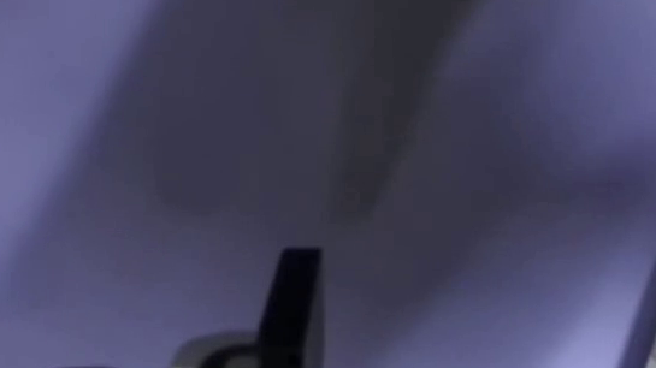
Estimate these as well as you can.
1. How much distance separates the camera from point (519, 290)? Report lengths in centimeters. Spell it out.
Eighteen centimetres
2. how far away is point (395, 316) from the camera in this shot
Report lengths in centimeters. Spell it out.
Eighteen centimetres
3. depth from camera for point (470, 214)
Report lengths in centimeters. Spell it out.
Eighteen centimetres
